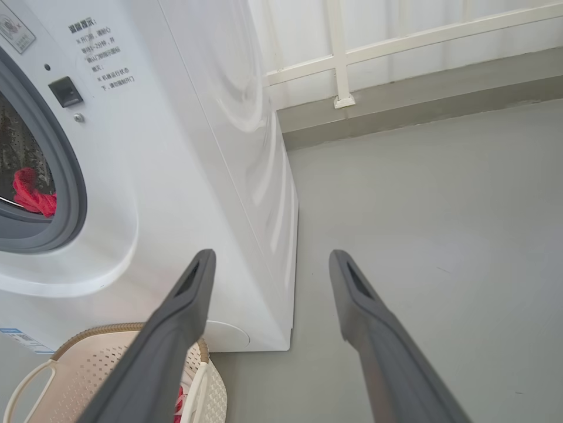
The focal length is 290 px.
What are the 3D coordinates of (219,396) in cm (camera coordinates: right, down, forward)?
(-8.5, 24.9, 38.2)

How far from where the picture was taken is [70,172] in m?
0.27

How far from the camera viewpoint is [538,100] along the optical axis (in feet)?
2.73

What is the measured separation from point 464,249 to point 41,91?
0.64 meters

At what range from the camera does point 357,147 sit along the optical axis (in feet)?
2.94

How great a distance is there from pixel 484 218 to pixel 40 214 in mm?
769

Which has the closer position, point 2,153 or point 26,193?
point 26,193

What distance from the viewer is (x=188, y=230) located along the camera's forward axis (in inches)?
11.41

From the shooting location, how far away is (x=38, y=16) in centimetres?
17.3

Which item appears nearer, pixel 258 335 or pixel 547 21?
pixel 258 335

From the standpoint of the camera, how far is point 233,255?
1.012 ft

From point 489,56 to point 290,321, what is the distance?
1097 millimetres

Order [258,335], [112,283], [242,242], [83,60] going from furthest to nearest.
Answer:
[258,335] > [112,283] > [242,242] > [83,60]

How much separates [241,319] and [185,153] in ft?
0.83

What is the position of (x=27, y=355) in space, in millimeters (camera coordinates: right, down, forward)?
(-580, 328, 602)

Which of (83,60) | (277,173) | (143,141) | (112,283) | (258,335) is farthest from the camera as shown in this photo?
(277,173)

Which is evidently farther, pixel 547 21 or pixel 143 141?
pixel 547 21

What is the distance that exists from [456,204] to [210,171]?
0.56 m

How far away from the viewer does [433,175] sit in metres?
0.72

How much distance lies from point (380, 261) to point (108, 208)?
18.44 inches

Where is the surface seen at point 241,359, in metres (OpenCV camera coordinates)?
(-0.068, 0.247, 0.480)

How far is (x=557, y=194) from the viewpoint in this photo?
1.884 ft

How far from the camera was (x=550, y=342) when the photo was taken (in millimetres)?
393
